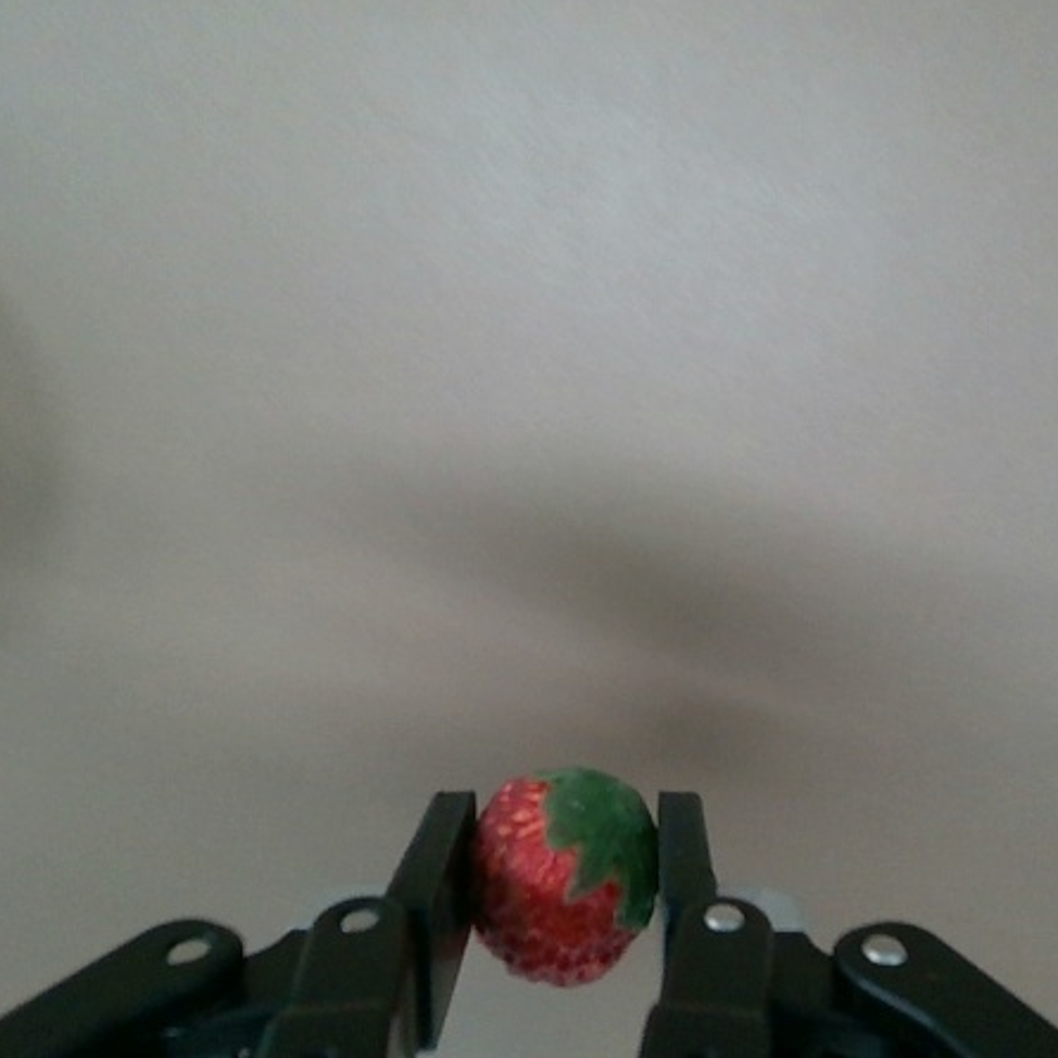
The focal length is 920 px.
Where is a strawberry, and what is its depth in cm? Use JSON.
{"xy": [559, 873], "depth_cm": 14.0}
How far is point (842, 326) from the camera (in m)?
0.29
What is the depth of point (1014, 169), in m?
0.28
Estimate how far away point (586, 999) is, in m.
0.32
